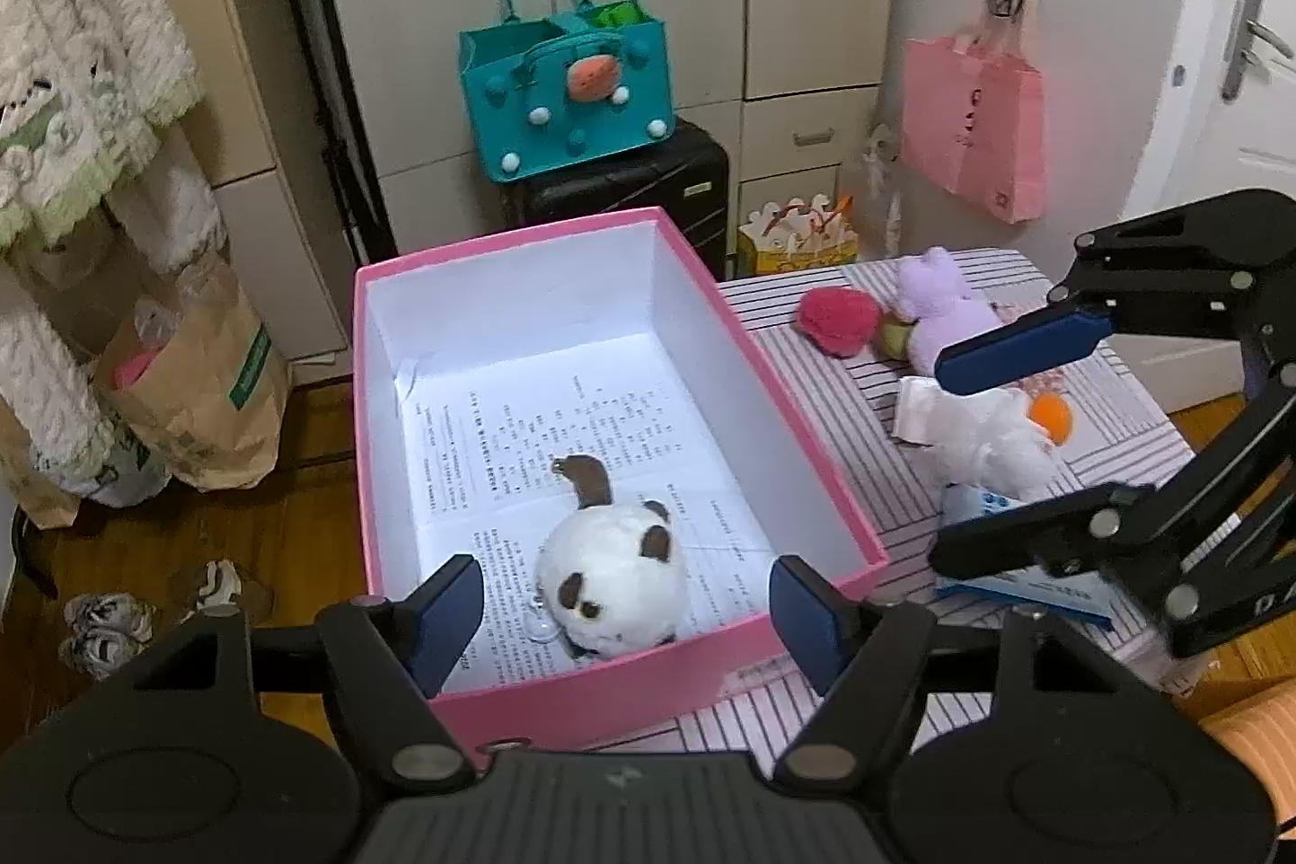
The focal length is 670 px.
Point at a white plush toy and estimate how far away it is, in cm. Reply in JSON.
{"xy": [613, 576], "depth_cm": 29.6}
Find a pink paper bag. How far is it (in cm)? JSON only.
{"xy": [973, 119], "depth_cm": 94.3}
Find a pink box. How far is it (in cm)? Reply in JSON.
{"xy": [802, 431], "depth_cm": 30.1}
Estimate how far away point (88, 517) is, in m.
1.17
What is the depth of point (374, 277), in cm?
40.5
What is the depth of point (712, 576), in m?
0.36
